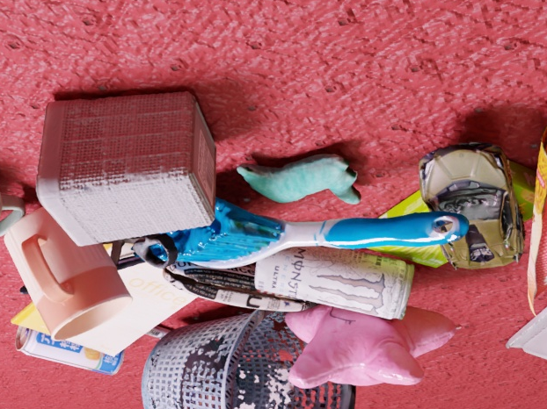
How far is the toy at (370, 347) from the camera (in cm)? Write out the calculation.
Opposite edges: (293, 332), (455, 327)
True size across the view ~ 16.7 cm
Size in pixels = sqrt((455 - 293)**2 + (332 - 327)**2) = 162 px
Focal length ~ 810 px
Distance from the camera = focal length * true size / size in pixels = 810 * 16.7 / 162 = 83.5 cm
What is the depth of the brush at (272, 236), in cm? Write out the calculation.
Opposite edges: (137, 251), (467, 219)
True size across the view ~ 28.0 cm
Size in pixels = sqrt((467 - 137)**2 + (251 - 219)**2) = 332 px
Distance from the camera = focal length * true size / size in pixels = 810 * 28.0 / 332 = 68.3 cm
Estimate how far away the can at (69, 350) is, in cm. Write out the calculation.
Opposite edges: (15, 338), (120, 365)
True size across the view ~ 14.2 cm
Size in pixels = sqrt((120 - 15)**2 + (365 - 338)**2) = 108 px
Distance from the camera = focal length * true size / size in pixels = 810 * 14.2 / 108 = 106.5 cm
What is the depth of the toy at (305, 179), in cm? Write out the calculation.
Opposite edges: (238, 173), (357, 175)
True size across the view ~ 9.9 cm
Size in pixels = sqrt((357 - 238)**2 + (175 - 173)**2) = 119 px
Distance from the camera = focal length * true size / size in pixels = 810 * 9.9 / 119 = 67.4 cm
